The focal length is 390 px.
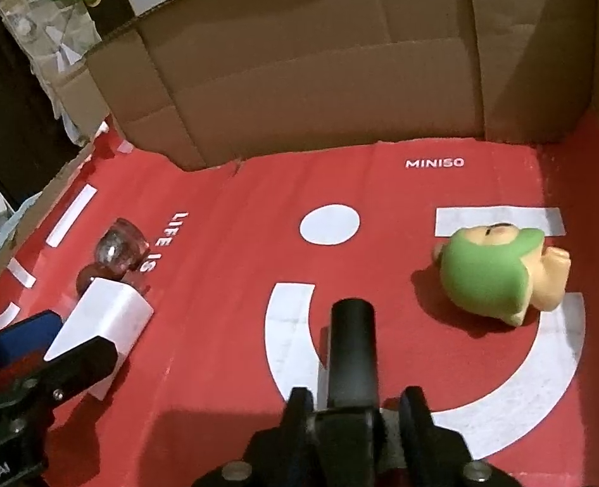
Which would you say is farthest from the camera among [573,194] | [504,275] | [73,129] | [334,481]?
[73,129]

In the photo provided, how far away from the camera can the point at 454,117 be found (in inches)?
8.51

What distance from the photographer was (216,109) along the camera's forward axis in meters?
0.268

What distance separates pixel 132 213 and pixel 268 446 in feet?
0.791

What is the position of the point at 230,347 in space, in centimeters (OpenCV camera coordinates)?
(-3.2, 4.6, 16.8)

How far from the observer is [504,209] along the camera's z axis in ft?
0.583

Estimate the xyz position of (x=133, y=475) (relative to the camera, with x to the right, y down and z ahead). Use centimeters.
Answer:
(-7.6, 9.6, 13.5)

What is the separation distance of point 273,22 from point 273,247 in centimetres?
13.7

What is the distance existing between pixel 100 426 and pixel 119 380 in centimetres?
2.6

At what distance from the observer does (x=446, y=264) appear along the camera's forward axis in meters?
0.133

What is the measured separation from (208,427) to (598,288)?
17.2cm

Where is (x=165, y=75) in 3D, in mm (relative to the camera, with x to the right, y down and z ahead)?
(-101, -125, 257)

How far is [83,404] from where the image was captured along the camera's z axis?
0.174 m

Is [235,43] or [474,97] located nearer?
[474,97]

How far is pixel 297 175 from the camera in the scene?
0.828 feet

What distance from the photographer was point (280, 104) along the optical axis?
25.2cm

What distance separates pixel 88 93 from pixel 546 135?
0.336 m

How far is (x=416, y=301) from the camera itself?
15.5 centimetres

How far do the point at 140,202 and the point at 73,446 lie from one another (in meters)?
0.185

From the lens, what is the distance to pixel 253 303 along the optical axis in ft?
0.600

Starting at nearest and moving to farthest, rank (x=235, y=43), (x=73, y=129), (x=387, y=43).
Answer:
(x=387, y=43)
(x=235, y=43)
(x=73, y=129)

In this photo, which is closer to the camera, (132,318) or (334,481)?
(334,481)
